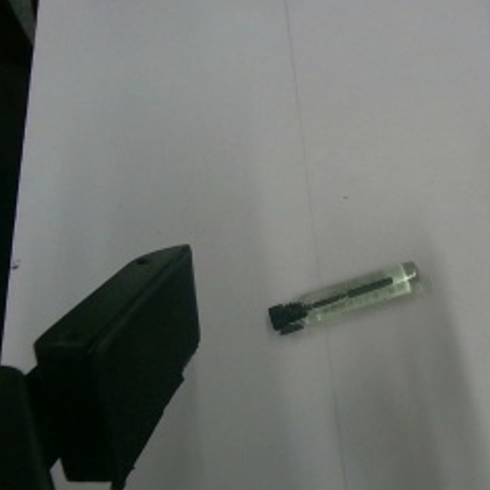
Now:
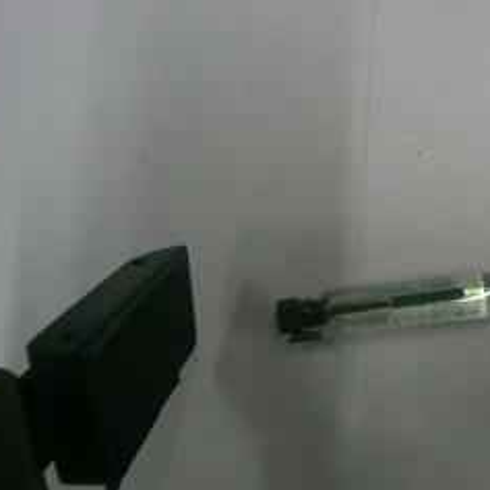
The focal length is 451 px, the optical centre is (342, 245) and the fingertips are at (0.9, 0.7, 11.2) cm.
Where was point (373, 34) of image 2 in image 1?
[301, 128]
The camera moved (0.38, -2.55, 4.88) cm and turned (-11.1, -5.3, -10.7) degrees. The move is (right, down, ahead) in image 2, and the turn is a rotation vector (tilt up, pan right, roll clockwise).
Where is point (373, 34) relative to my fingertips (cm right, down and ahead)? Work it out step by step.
Same point in image 1: (301, 128)
Lens distortion: small
Corrected for the turn = (301, 128) rotated by (11.1, 5.3, 10.7) degrees = (374, 27)
Shift in y = 27 - 34 = -7 px, too small to triangulate
Depth: about 11.8 cm
Right of the camera = (x - centre x) * depth / focal length = (373 - 342) * 11.8 / 451 = 0.8 cm
Down from the camera = (y - centre y) * depth / focal length = (34 - 245) * 11.8 / 451 = -5.5 cm
From the fingertips = (right, down, depth) - fingertips = (0.8, -5.5, 11.8) - (0.9, 0.7, 11.2) = (-0.1, -6.2, 0.6) cm
Between the fingers? no
